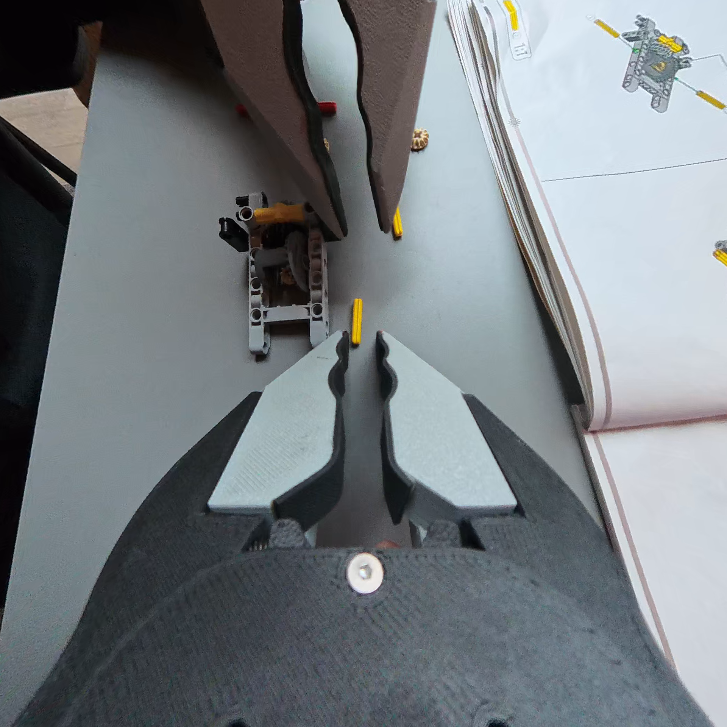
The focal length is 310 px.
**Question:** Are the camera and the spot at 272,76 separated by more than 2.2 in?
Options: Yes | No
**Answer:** Yes

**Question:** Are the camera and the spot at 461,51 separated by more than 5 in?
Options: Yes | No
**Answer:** Yes

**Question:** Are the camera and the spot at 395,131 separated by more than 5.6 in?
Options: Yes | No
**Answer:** No

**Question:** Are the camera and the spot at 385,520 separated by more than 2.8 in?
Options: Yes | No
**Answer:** Yes

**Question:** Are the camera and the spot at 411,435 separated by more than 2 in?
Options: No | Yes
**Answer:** Yes

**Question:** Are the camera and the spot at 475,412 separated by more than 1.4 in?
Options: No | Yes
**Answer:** Yes

